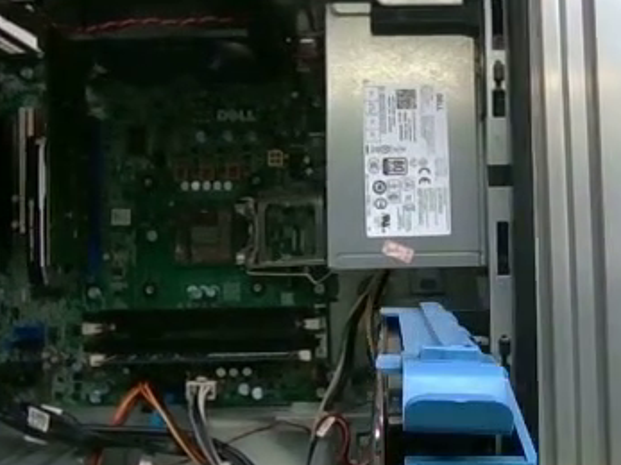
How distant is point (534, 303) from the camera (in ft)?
1.10

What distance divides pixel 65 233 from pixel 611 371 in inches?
15.22

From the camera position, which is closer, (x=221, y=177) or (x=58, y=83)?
(x=58, y=83)

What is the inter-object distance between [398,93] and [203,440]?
0.24 meters

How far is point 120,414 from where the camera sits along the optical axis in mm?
463

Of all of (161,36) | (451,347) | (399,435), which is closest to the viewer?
(399,435)

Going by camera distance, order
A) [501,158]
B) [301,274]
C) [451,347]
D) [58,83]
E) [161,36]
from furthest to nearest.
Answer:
[301,274], [58,83], [161,36], [501,158], [451,347]

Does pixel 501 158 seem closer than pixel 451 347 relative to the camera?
No

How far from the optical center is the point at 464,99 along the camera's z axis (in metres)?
0.35

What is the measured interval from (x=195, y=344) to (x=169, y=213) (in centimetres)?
9.3

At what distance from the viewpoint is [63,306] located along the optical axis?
0.51 metres

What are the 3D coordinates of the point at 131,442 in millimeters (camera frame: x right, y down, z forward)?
(-109, 129, 447)

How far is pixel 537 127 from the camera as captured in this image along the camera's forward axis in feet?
1.68

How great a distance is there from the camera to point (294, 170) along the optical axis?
501 mm

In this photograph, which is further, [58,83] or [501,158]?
[58,83]

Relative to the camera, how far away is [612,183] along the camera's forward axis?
19.76 inches

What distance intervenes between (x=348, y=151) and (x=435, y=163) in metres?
0.04

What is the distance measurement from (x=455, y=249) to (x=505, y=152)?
5.4 centimetres

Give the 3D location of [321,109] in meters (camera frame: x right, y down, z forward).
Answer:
(0.008, -0.086, 0.504)

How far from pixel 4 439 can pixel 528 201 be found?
0.39 meters

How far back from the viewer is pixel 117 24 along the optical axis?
365 millimetres

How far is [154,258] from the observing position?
0.51 meters

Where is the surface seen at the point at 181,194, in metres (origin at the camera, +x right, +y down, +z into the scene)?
(-0.088, -0.027, 0.508)
